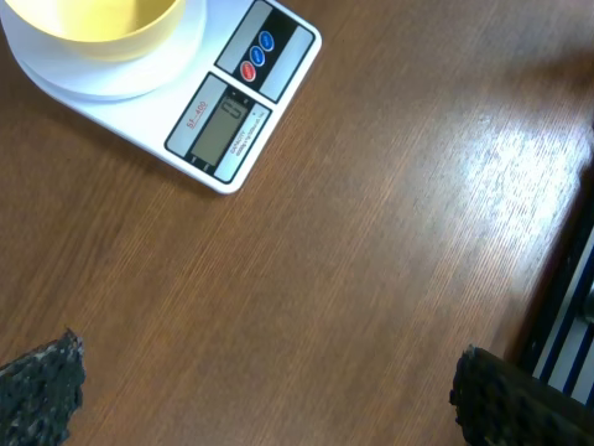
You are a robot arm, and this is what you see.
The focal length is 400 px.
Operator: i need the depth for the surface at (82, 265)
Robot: 0.286 metres
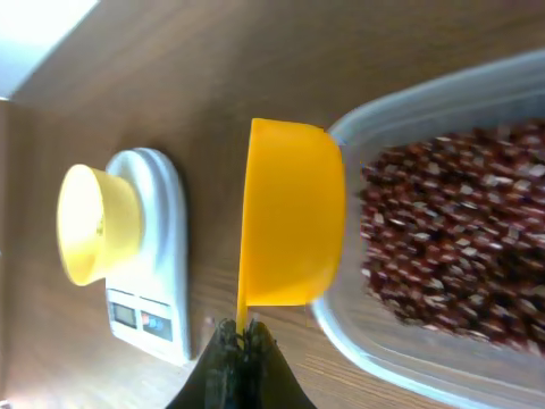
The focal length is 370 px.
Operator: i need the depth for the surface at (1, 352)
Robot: 0.949 metres
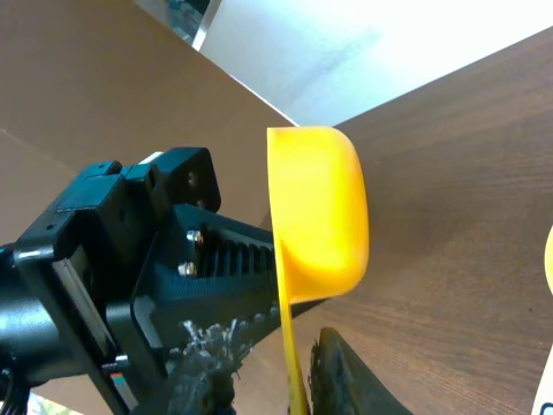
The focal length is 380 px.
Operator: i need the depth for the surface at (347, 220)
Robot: 0.106 metres
